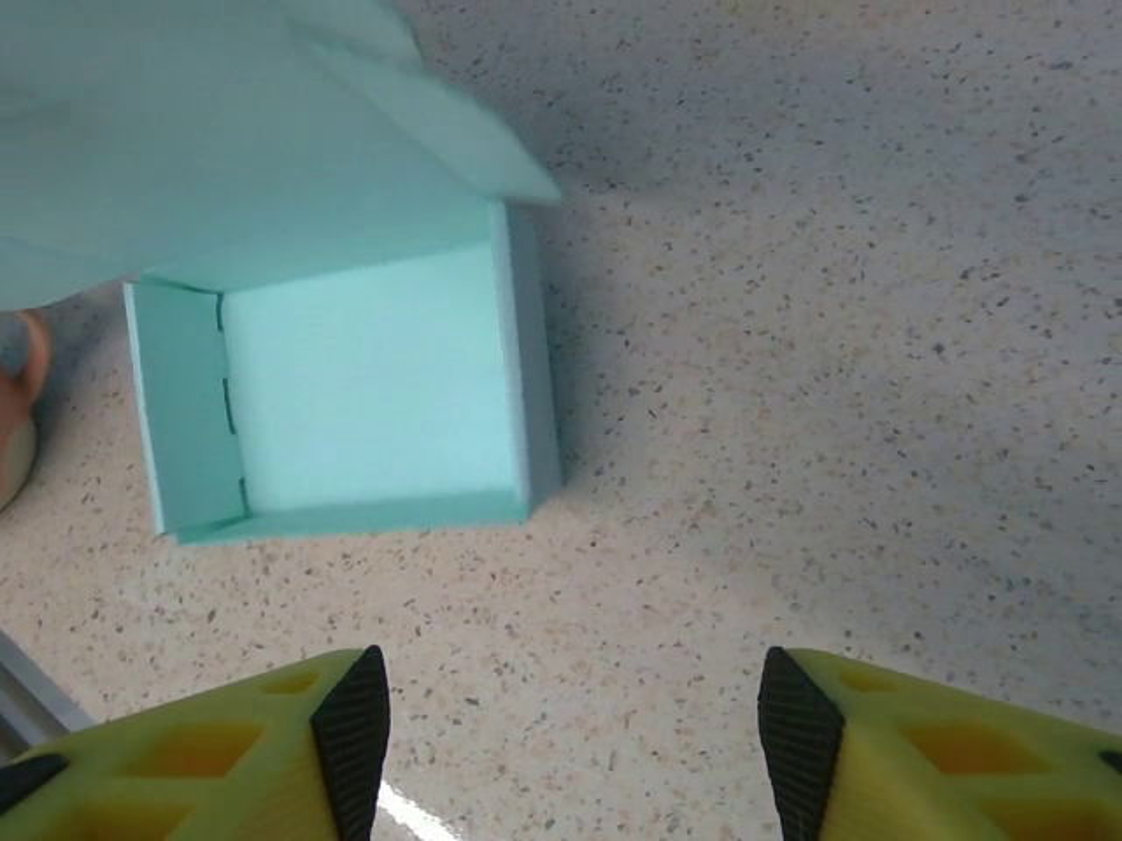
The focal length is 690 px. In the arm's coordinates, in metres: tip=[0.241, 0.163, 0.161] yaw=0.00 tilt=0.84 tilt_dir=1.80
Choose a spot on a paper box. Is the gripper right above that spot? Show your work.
Paper box: pixel (302, 197)
Where the gripper would land: (685, 678)
Gap right in the image ≈ -0.096 m
Gap up in the image ≈ 0.139 m
Image right, in the arm's axes = (cos(yaw), sin(yaw)) = (cos(0.00), sin(0.00)) = (1.000, 0.000)
Image up, in the arm's axes = (-sin(yaw), cos(yaw)) = (0.000, 1.000)
Move = gap right · image right + gap up · image up = -0.096 · (1.000, 0.000) + 0.139 · (0.000, 1.000) = (-0.096, 0.139) m
Goal = tip + move = (0.241, 0.163) + (-0.096, 0.139) = (0.145, 0.302) m
Length of the move = √((-0.096)² + 0.139²) = 0.169 m
Lined up (within 0.02 m)? 0.169 ≥ 0.02, so no
